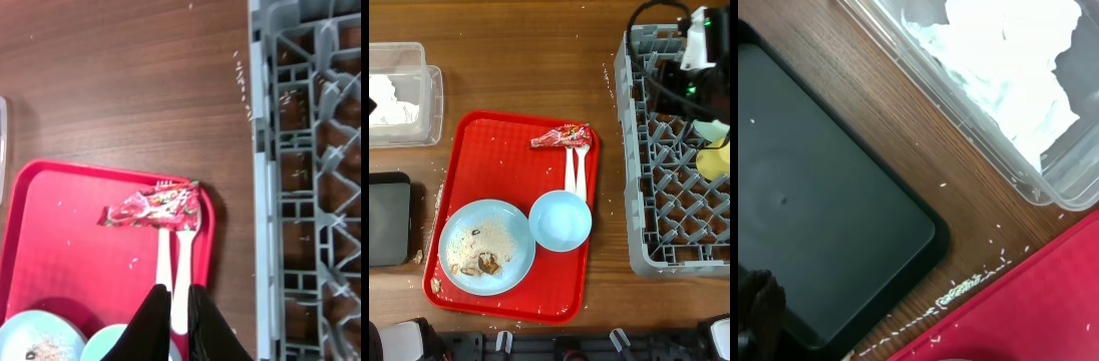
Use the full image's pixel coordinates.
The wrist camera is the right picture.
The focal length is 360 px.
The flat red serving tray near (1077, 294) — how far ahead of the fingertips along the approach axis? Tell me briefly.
Around 7.8 inches forward.

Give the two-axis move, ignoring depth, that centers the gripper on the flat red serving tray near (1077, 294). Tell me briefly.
Just 4.9 inches to the right and 8.3 inches down.

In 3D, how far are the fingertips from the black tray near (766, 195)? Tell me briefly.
It's 11.1 inches.

